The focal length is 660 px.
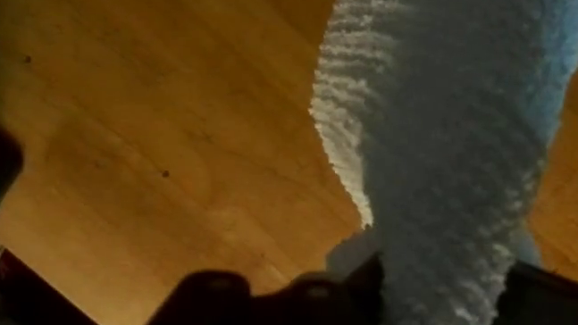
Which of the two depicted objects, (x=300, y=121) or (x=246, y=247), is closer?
(x=300, y=121)

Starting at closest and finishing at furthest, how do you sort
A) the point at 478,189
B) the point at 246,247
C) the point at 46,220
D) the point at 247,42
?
the point at 478,189, the point at 247,42, the point at 246,247, the point at 46,220

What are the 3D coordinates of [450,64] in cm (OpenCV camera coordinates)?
(3.1, -1.8, 12.3)

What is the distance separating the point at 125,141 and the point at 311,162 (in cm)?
15.0

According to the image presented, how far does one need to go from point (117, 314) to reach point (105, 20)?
247 millimetres

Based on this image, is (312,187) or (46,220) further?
(46,220)

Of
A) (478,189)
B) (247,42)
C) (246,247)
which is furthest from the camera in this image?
(246,247)

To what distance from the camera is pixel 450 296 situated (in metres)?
0.12

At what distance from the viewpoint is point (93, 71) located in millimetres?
511

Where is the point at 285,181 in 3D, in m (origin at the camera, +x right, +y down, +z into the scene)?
(-0.003, 0.015, 0.497)

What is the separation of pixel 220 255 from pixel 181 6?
0.642 ft

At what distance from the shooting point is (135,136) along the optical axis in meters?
0.52

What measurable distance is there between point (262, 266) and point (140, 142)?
0.14 metres

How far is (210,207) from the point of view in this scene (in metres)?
0.52

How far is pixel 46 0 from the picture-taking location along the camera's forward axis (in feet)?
1.65

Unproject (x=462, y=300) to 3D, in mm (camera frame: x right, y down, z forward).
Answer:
(32, 26, 121)

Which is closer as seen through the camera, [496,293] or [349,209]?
[496,293]

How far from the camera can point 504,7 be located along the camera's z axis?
0.12m

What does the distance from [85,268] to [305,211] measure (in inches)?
7.98

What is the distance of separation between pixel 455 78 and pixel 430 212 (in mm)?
26

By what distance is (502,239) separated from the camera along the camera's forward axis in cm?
12.3

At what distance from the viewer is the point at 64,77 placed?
518 millimetres

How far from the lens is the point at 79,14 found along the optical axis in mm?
501
